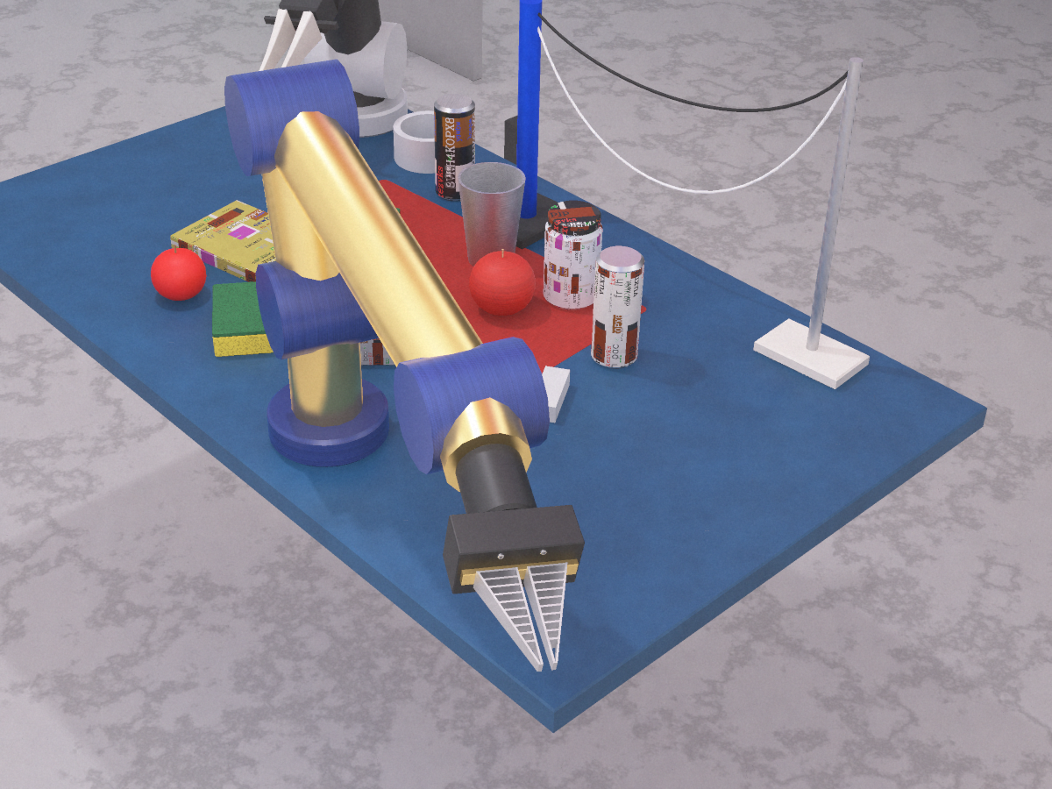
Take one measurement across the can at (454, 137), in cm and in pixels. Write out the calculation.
Physical size ≈ 14.1 cm
Opposite edges: (454, 94), (454, 201)
Size in the image = 201 − 94 = 107 px
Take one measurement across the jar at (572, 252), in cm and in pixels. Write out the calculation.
Physical size ≈ 12.8 cm
Opposite edges: (571, 309), (574, 201)
Size in the image = √((574 − 571)² + (309 − 201)²) = 108 px
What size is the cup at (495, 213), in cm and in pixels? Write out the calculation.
Physical size ≈ 11.3 cm
Opposite edges: (489, 162), (500, 251)
Size in the image = √((500 − 489)² + (251 − 162)²) = 90 px
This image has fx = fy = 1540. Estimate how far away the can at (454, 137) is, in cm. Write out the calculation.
Distance from the camera = focal length × physical size ÷ size in the image = 1540 × 14.1 ÷ 107 = 202.9 cm
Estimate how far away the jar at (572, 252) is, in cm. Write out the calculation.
Distance from the camera = focal length × physical size ÷ size in the image = 1540 × 12.8 ÷ 108 = 182.5 cm
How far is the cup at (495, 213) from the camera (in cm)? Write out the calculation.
Distance from the camera = focal length × physical size ÷ size in the image = 1540 × 11.3 ÷ 90 = 193.4 cm
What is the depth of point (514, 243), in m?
1.901
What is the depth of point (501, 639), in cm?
139.3
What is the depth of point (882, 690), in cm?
233.0
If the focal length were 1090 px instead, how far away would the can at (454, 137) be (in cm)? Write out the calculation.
Distance from the camera = focal length × physical size ÷ size in the image = 1090 × 14.1 ÷ 107 = 143.6 cm
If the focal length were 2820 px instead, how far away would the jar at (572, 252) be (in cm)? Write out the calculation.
Distance from the camera = focal length × physical size ÷ size in the image = 2820 × 12.8 ÷ 108 = 334.2 cm
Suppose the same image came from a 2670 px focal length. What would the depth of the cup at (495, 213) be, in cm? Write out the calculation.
Distance from the camera = focal length × physical size ÷ size in the image = 2670 × 11.3 ÷ 90 = 335.2 cm
